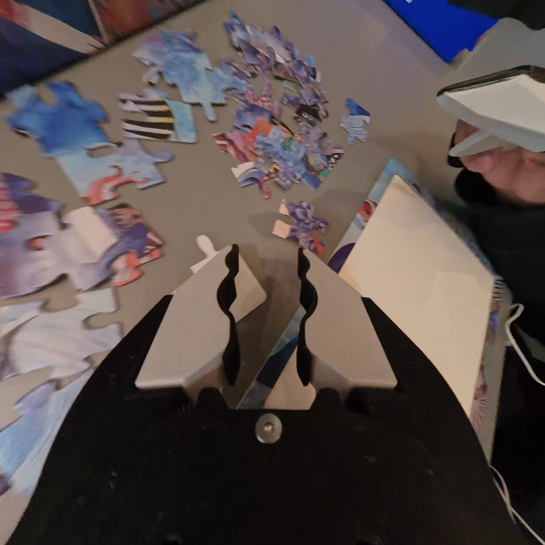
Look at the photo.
Based on this photo, what's the distance between the puzzle board at (413, 280) and the grey table at (206, 194)? around 0.209 m
At what distance from the camera does the grey table at (206, 194) appear? around 0.166 m
If you measured straight from pixel (310, 124) to pixel (530, 365) with a ruler, what would you get? around 0.360 m
Looking at this photo, would you say pixel (232, 268) is nearer to the camera than the puzzle board at (413, 280)? yes
